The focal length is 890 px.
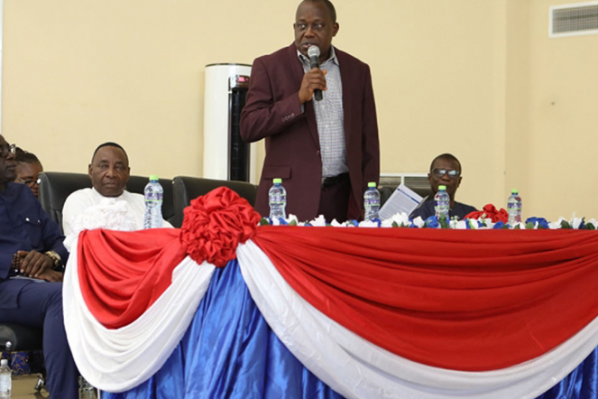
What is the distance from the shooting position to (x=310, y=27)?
9.88ft

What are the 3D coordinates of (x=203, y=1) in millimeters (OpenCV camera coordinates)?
(-693, -1433, 6500)

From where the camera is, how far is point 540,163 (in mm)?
6689

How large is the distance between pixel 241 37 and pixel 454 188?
2.59 m

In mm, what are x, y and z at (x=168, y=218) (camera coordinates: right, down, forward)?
(-611, 91, 4165)

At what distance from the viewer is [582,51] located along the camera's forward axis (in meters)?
6.55

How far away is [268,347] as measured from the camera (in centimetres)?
235

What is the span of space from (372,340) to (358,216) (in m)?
0.81

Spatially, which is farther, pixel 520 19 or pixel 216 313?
pixel 520 19

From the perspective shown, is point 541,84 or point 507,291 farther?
point 541,84

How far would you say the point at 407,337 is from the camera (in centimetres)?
250

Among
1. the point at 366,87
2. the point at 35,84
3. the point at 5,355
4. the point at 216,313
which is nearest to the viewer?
the point at 216,313

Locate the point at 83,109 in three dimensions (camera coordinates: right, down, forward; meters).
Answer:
(-1.50, -0.62, 6.20)

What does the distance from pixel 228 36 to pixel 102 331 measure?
4.23m

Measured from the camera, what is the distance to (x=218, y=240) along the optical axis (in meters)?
2.31

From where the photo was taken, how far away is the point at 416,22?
667cm

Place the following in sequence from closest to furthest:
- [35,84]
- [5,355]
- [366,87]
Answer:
[366,87], [5,355], [35,84]

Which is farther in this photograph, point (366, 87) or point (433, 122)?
point (433, 122)

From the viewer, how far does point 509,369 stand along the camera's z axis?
2735 mm

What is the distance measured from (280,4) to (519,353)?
436 cm

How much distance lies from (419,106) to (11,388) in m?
3.76

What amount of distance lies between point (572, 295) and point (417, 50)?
3.93 meters

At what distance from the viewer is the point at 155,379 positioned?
8.42 feet
